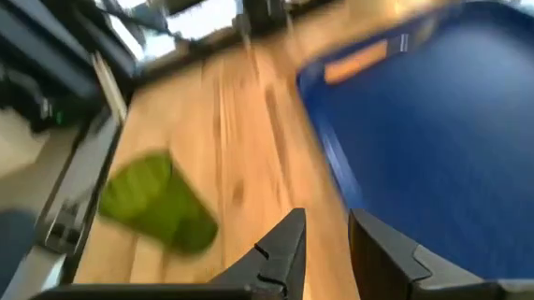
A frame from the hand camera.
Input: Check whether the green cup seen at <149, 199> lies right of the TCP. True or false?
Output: false
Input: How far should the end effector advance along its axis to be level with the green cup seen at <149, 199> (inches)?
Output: roughly 6.4 in
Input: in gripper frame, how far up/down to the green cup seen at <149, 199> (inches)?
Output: down 2.9 in
